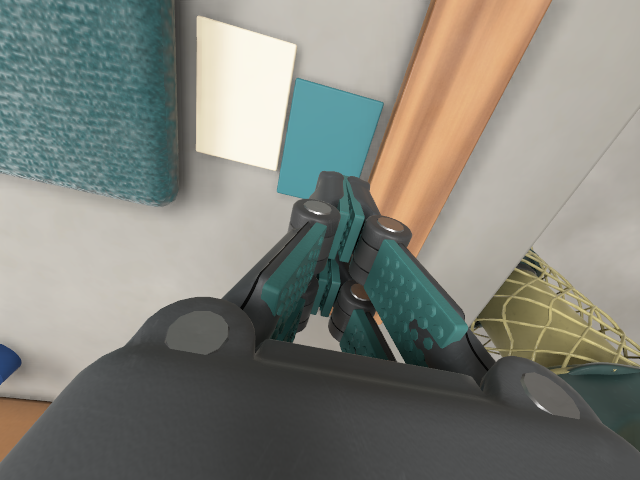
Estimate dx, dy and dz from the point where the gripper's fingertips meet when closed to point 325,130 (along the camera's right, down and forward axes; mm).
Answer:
(0, -111, 149)

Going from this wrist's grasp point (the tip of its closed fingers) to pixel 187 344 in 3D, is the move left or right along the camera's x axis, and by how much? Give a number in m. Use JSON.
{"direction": "left", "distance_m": 0.024}

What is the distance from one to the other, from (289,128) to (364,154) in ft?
0.276

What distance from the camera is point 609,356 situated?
2.282ft

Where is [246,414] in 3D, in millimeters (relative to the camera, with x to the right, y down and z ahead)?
(-8, 19, 29)

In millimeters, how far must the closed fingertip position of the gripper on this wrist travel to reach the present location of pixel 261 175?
207

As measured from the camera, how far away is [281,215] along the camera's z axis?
334 mm

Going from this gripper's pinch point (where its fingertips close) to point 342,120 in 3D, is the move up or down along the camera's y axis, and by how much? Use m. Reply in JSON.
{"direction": "up", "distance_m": 0.119}

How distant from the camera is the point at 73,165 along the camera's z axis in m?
0.261

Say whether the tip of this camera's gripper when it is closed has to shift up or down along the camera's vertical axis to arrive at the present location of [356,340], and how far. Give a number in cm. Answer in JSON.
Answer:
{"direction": "down", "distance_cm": 3.7}

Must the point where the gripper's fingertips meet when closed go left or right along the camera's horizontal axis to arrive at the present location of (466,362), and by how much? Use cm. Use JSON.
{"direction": "right", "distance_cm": 2.4}

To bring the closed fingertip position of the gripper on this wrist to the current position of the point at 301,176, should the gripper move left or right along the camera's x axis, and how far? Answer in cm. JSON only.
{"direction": "left", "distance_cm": 2.7}

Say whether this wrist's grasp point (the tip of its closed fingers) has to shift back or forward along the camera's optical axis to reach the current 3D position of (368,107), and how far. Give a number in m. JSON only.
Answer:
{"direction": "forward", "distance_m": 0.137}

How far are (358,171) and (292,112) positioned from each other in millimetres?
93

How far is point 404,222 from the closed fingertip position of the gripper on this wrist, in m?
0.208

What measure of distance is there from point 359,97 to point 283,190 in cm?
12.6

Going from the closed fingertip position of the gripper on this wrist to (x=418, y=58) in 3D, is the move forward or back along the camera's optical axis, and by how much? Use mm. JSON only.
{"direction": "forward", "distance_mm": 103}

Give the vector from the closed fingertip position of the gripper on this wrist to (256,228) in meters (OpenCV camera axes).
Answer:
(-0.088, -0.012, 0.216)

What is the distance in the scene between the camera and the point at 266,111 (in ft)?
0.884

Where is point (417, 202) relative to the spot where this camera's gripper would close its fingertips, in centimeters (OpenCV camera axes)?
(10.4, -3.9, 17.2)
